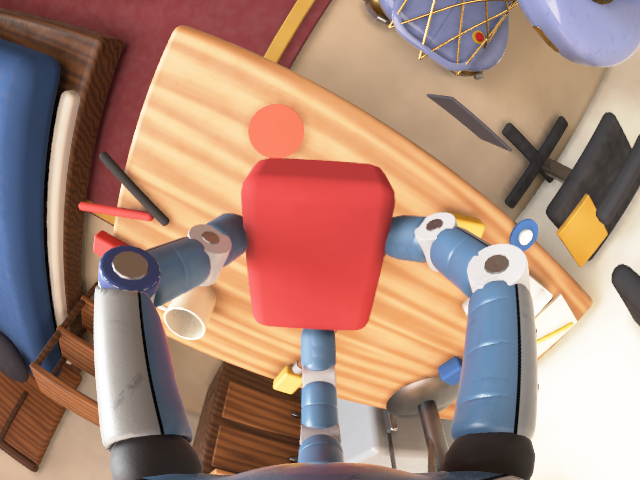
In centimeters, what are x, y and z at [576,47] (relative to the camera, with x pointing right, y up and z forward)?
(39.1, 29.4, 26.5)

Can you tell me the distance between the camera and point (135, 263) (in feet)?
0.227

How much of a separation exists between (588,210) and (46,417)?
132.50 inches

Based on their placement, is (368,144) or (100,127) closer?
(368,144)

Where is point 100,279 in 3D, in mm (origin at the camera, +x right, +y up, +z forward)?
(-56, -10, 62)

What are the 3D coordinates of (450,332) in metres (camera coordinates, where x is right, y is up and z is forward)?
(0.331, -0.235, 0.683)

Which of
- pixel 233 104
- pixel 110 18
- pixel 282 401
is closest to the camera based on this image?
pixel 233 104

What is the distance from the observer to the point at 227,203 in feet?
1.686

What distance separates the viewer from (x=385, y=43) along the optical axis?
37.72 inches

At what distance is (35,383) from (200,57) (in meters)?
2.745

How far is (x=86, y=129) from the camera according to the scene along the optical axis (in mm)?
903

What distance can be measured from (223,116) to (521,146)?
4.143 feet

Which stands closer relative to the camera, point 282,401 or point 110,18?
point 110,18

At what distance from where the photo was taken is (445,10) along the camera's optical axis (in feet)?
2.240

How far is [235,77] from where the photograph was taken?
1.342ft

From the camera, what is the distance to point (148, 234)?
1.780 feet

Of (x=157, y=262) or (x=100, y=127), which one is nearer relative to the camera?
(x=157, y=262)

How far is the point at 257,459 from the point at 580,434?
146.1cm

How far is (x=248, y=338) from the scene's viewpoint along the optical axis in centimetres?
68.2

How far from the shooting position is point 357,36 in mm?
947

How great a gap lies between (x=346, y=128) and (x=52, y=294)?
1751mm

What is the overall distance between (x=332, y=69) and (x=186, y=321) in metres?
0.991

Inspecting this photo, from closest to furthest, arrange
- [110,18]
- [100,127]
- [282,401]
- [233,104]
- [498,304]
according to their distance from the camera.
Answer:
[498,304], [233,104], [110,18], [100,127], [282,401]
